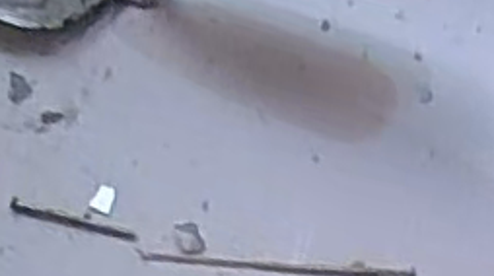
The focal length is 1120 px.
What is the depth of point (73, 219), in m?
0.456
